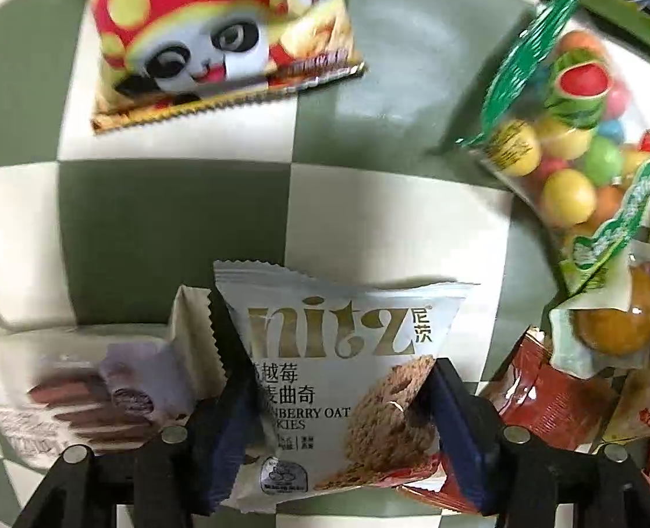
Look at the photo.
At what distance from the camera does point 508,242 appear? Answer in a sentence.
The depth of point 508,242 is 111 millimetres.
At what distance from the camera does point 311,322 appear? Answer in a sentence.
The depth of point 311,322 is 104 millimetres.
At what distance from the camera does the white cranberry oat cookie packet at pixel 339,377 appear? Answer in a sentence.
The depth of the white cranberry oat cookie packet at pixel 339,377 is 100 millimetres.
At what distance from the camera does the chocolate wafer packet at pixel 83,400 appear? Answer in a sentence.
The depth of the chocolate wafer packet at pixel 83,400 is 100 millimetres.
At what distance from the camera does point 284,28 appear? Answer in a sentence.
The depth of point 284,28 is 89 millimetres.
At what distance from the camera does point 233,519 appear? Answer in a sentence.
The depth of point 233,519 is 124 millimetres.
